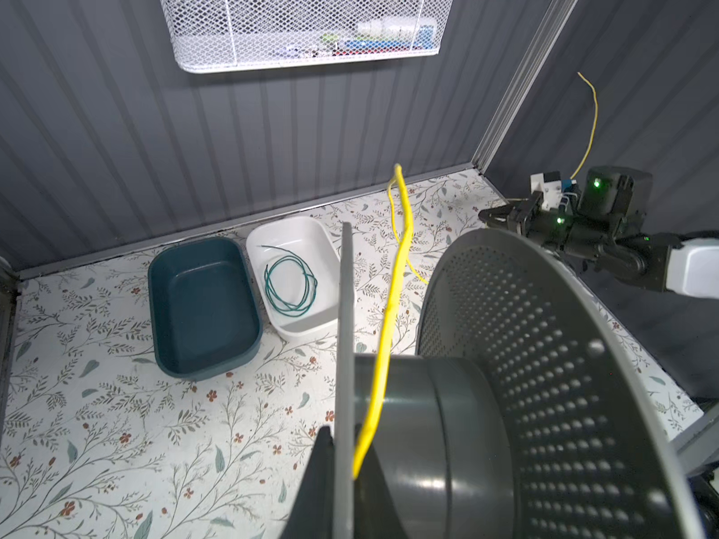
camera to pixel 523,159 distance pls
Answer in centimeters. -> 86.4 cm
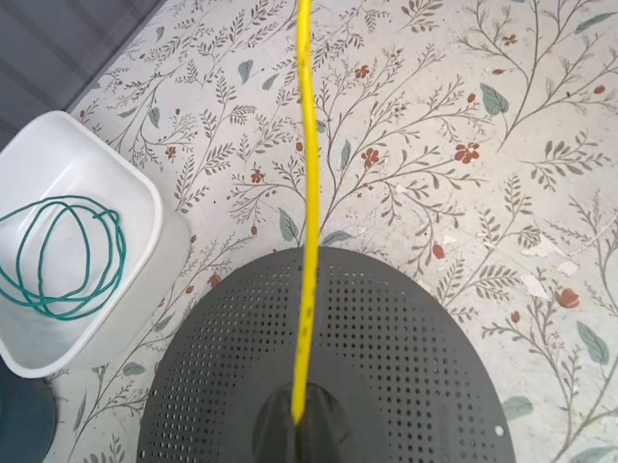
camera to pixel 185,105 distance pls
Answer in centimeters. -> 41.7 cm
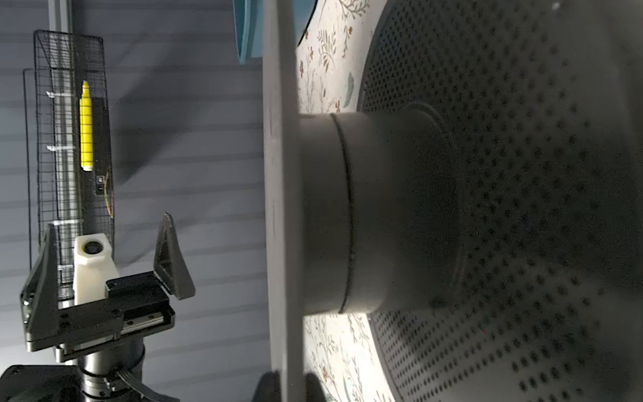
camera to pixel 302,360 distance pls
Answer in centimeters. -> 7.3 cm
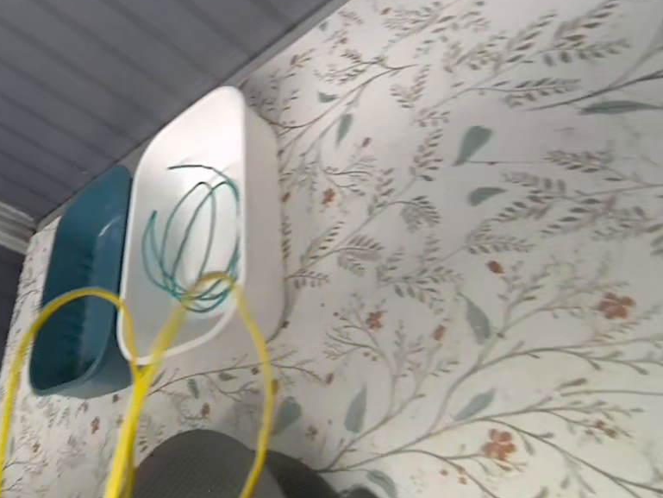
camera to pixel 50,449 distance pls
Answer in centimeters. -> 64.0 cm
